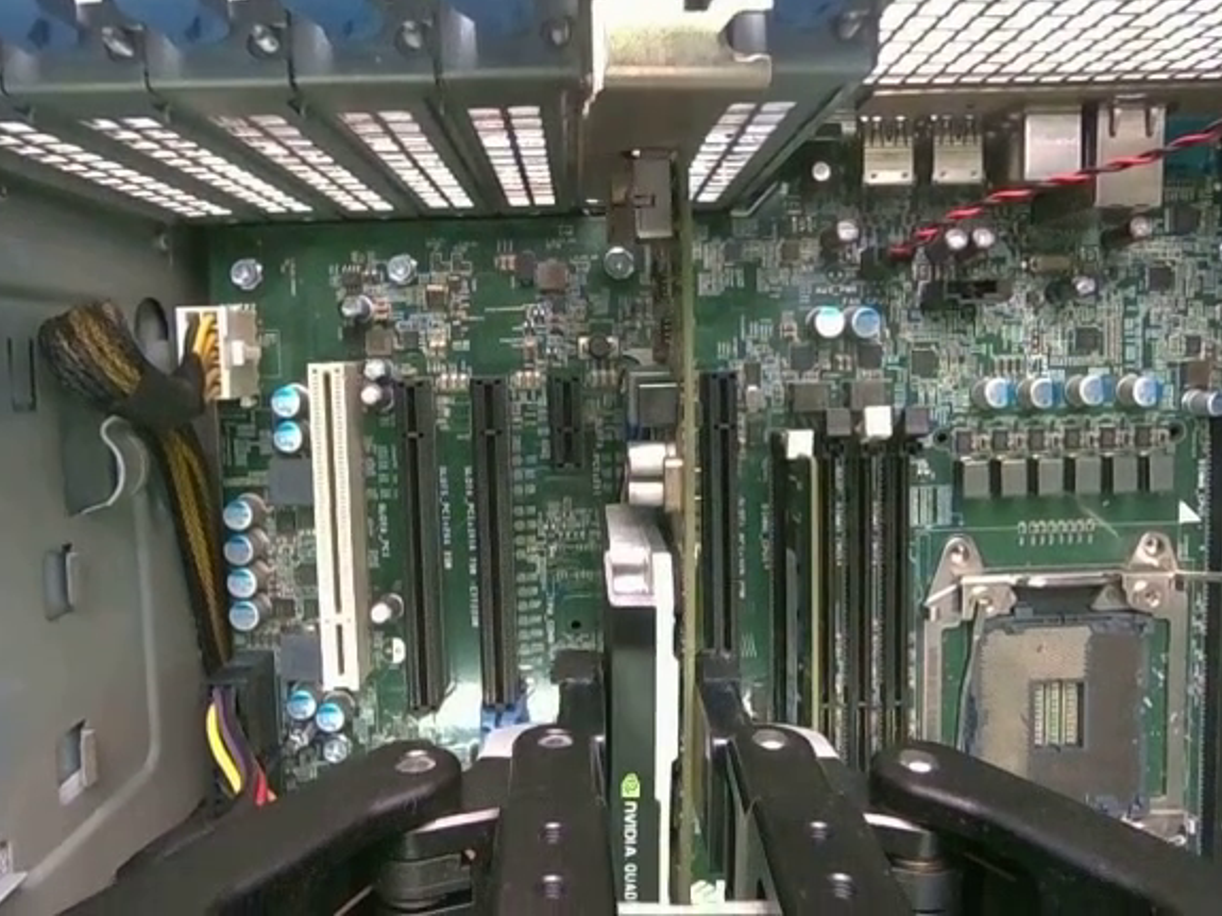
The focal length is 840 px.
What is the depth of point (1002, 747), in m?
0.24
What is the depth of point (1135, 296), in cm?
23.0
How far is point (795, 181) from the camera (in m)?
0.23
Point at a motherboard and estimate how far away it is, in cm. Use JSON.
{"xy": [523, 321], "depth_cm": 22.7}
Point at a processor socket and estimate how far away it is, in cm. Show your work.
Position in the image: (1053, 693)
Edges: (921, 689), (1186, 683)
Apparent span = √((1186 − 921)² + (689 − 683)²) = 265 px
Physical span ≈ 7.7 cm
Distance from the camera = focal length × physical span / apparent span = 840 × 7.7 / 265 = 24.4 cm
